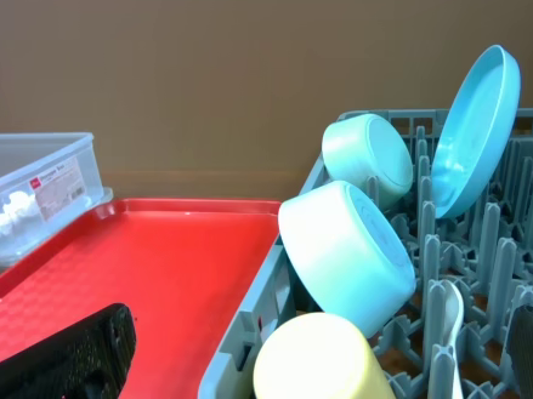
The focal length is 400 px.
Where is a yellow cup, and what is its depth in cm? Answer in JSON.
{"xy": [316, 363], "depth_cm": 17.9}
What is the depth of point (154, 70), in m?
0.62
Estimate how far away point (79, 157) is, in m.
0.53
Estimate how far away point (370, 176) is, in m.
0.40
